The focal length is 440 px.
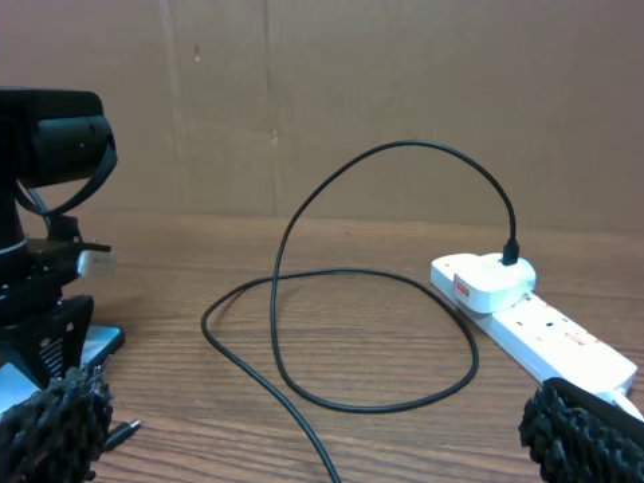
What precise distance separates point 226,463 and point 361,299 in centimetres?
21.2

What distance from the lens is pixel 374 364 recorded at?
1.194 feet

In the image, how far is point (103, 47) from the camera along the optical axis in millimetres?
590

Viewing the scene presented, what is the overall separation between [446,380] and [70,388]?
1.018 ft

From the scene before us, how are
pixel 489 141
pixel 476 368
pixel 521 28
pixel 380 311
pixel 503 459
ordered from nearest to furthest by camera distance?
pixel 503 459 < pixel 476 368 < pixel 380 311 < pixel 521 28 < pixel 489 141

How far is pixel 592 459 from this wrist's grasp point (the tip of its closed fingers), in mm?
51

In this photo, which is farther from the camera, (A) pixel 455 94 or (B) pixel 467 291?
(A) pixel 455 94

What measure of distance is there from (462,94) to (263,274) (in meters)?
0.331

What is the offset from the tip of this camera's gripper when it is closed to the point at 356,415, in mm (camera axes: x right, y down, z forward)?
(24, 92, 222)

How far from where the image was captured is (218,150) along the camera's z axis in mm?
626

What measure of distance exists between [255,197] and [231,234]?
0.077 m

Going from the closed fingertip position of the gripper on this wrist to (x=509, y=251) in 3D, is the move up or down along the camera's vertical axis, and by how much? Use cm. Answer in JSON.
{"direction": "up", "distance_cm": 2.6}

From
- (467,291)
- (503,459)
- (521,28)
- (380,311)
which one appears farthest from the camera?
(521,28)

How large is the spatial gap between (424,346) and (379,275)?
0.126 meters

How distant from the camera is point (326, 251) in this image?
1.792 feet

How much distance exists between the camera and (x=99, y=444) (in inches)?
3.63

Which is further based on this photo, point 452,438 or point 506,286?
point 506,286

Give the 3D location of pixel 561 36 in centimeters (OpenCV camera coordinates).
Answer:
(27.9, -23.8, 49.7)

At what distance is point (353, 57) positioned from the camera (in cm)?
54.5

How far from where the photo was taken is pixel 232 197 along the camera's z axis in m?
0.653

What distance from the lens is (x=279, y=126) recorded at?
1.958 ft

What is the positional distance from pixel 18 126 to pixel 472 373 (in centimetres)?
36.8

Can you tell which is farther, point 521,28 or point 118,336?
point 521,28

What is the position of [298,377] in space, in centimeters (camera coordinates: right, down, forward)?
(-1.9, 11.0, 35.2)

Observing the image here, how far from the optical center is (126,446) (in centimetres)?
29.8

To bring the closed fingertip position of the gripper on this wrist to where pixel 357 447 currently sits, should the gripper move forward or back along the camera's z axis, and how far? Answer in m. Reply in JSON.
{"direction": "forward", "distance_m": 0.197}

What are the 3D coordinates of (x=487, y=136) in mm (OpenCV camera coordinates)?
(214, -136, 557)
